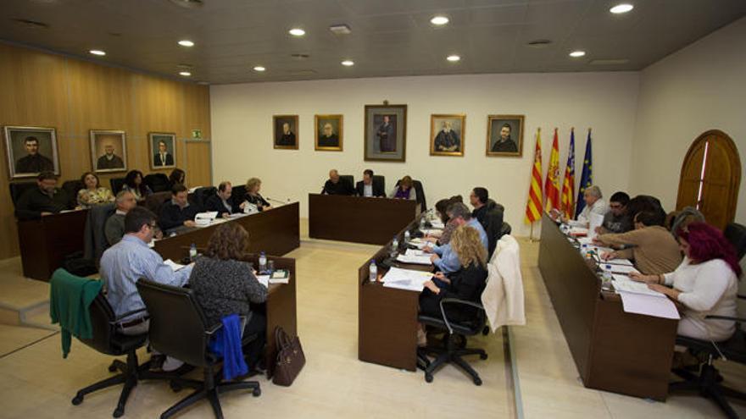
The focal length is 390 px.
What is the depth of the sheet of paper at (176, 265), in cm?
336.9
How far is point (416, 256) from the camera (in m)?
3.719
